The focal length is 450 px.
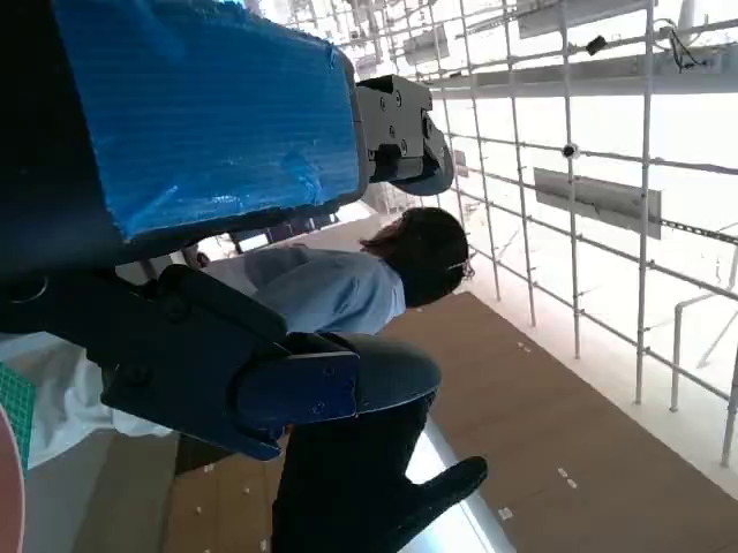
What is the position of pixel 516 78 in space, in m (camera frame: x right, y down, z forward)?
(1.040, -1.408, 3.149)

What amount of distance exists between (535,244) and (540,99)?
3.533 feet

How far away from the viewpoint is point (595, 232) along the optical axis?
2.96m

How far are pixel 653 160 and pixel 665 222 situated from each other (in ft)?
1.17

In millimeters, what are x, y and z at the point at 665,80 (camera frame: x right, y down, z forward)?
(1472, -985, 2208)

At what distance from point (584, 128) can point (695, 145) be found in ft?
2.22

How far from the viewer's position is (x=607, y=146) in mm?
2678

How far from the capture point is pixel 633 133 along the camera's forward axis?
2.49 metres

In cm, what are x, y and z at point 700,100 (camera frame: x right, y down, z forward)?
(159.8, -85.9, 214.9)

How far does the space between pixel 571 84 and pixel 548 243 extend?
114.5 centimetres

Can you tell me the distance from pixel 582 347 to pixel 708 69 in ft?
6.01

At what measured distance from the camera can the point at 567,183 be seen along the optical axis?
303.0 cm

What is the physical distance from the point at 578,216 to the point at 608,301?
60.9 cm

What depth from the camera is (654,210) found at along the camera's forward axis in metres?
2.55

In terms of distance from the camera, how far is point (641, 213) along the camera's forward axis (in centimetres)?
261.1

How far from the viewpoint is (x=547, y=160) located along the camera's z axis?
10.298 ft

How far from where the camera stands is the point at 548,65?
285.2 cm

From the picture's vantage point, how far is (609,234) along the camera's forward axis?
2861 mm
